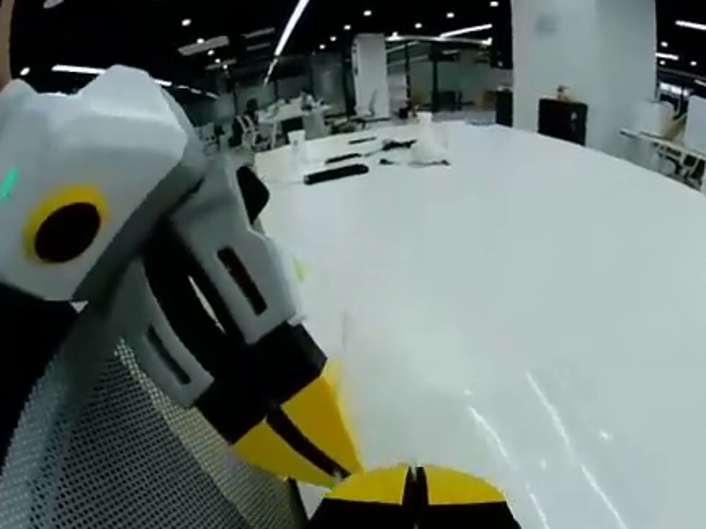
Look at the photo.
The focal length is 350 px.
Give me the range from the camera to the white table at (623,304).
12.0 in or so.
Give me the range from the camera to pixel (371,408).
10.1 in or so.
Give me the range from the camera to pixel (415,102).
216.6 in or so.
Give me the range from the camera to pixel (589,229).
18.6 in or so.
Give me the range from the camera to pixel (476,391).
10.0 in or so.
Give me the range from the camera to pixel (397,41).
202.2 in or so.
